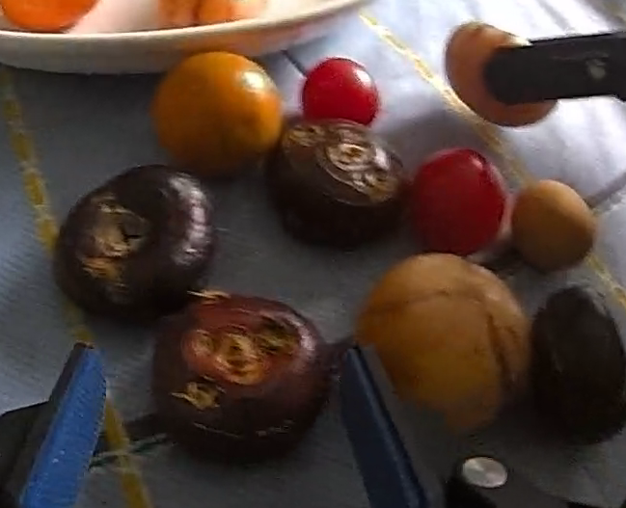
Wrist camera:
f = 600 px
the point at column 40, row 167 camera depth	18.0cm
the point at column 67, row 274 camera depth	14.4cm
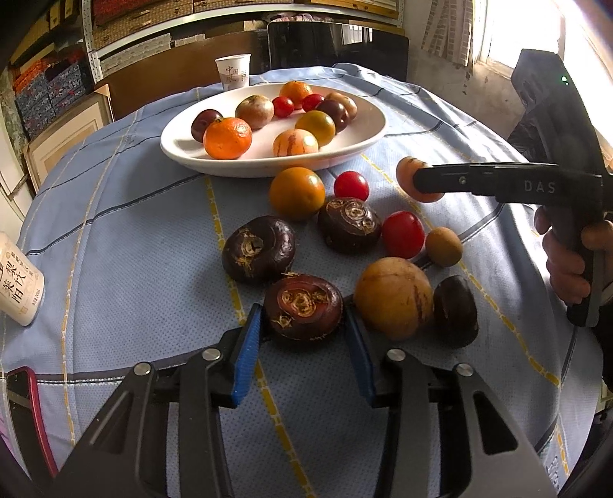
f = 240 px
the point at column 247, row 271 camera depth	12.9cm
the point at column 289, row 145 camera depth	17.0cm
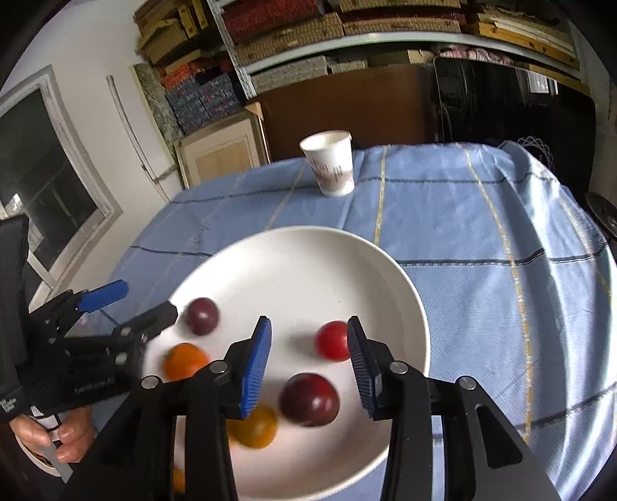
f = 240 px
the point at column 394, row 119 camera depth	90.3cm
the point at column 216, row 350 camera depth	21.1cm
